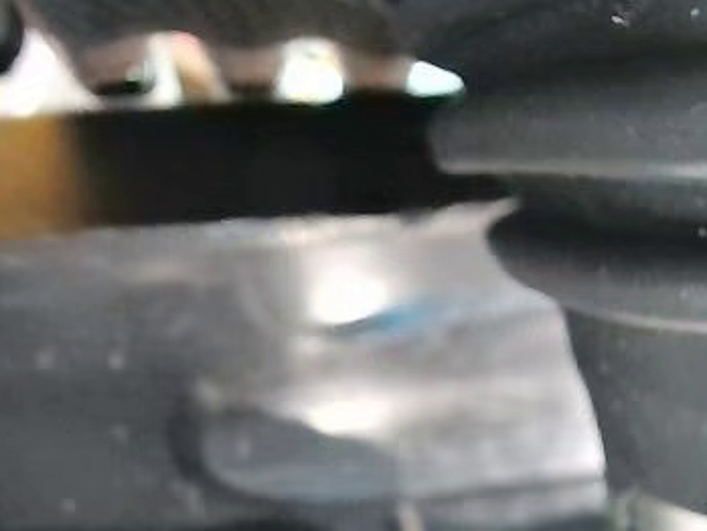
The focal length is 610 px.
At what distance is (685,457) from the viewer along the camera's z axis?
7.9cm

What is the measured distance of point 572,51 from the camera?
0.064 meters

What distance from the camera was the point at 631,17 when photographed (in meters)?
0.062

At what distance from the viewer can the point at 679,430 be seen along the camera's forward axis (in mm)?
78

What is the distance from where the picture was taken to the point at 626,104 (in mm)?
57

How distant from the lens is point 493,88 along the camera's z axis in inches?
2.76
